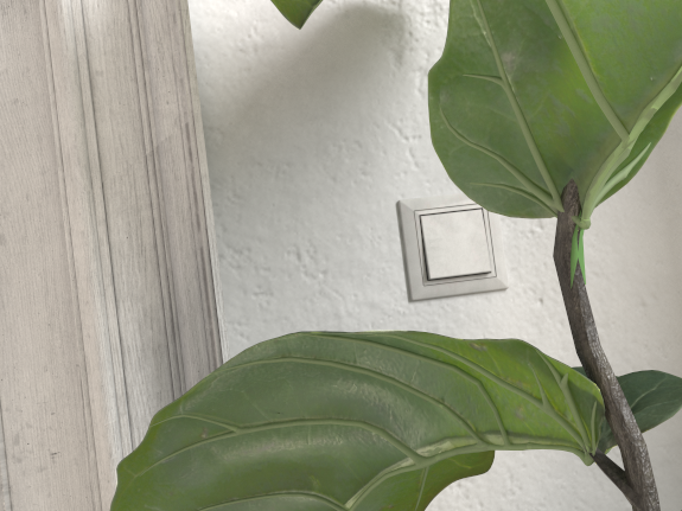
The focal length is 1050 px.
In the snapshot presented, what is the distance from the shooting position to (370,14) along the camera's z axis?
84 centimetres

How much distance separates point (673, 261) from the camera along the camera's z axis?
0.86 meters

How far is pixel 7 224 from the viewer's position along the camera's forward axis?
0.82 metres

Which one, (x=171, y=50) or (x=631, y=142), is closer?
(x=631, y=142)

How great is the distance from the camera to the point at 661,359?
0.86 metres

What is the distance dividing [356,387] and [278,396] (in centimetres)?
5

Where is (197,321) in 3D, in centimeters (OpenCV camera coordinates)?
(-11, 5, 77)

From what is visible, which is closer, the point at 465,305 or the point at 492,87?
the point at 492,87

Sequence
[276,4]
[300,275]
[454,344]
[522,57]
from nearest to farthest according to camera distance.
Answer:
1. [522,57]
2. [454,344]
3. [276,4]
4. [300,275]

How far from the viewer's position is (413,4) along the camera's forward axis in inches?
33.2

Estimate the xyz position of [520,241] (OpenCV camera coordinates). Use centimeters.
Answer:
(14, -1, 85)

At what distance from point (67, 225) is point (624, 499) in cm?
49

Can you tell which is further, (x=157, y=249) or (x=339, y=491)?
(x=157, y=249)

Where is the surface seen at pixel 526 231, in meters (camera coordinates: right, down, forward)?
(0.15, -0.02, 0.85)

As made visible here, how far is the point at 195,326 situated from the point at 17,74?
246mm

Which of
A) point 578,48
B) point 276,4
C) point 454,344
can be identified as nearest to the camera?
point 578,48

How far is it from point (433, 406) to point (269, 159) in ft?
1.08

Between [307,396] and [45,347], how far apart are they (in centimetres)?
30

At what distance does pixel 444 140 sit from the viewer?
490 mm

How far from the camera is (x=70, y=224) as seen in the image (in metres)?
0.79

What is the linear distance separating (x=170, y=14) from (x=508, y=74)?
392 millimetres

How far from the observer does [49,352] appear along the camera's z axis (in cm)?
81

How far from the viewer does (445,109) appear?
482 millimetres
